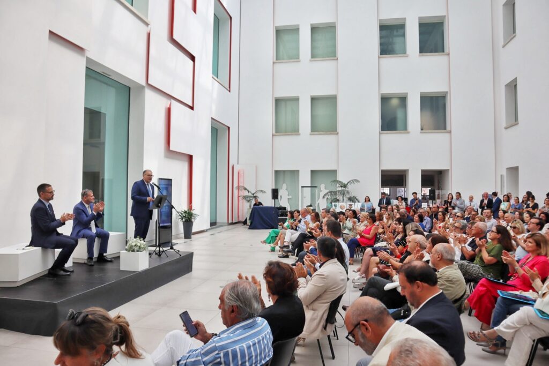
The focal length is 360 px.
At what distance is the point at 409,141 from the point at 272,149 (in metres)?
6.48

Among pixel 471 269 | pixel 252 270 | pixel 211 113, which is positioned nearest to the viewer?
pixel 471 269

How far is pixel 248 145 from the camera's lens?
17.9m

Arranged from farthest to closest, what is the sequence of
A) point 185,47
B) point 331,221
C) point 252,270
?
point 185,47, point 252,270, point 331,221

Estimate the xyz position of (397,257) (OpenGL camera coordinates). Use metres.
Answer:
(1.71, -1.04, -4.98)

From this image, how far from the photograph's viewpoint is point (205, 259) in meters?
8.20

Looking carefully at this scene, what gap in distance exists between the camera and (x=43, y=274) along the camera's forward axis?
15.8 feet

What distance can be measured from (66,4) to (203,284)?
18.5 feet

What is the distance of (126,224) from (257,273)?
13.8 ft

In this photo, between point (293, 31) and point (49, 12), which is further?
point (293, 31)

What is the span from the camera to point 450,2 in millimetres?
16266

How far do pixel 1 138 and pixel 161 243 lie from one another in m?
5.09

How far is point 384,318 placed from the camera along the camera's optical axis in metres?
1.87

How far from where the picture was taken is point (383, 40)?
56.3 feet

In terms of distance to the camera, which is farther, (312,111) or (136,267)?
(312,111)

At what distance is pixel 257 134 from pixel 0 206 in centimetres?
1329

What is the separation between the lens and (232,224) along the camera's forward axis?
17.4 metres

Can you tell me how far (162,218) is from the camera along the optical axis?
411 inches

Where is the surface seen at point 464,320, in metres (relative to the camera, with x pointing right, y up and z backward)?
(2.30, -1.66, -4.31)

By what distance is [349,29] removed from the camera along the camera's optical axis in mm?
17016

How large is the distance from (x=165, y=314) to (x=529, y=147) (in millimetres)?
13339

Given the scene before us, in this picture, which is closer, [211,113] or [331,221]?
[331,221]

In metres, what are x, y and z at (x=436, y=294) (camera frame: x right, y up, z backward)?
(1.09, -0.75, -2.40)
